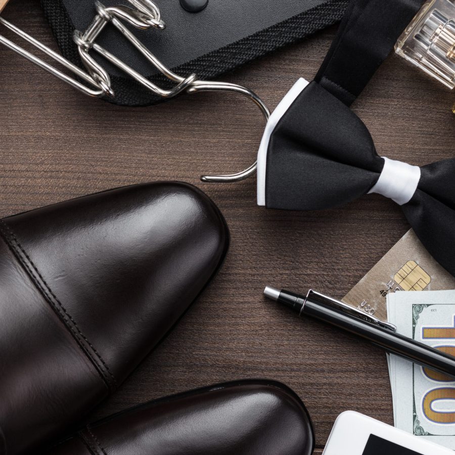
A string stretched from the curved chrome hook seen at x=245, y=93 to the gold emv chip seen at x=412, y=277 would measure 98 millimetres.
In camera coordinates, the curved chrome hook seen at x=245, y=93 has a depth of 293 millimetres.
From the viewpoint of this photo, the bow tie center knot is 292 millimetres away.
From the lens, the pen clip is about 304 millimetres away.
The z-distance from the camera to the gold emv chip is 305 millimetres.
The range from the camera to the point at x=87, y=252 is 286 millimetres.
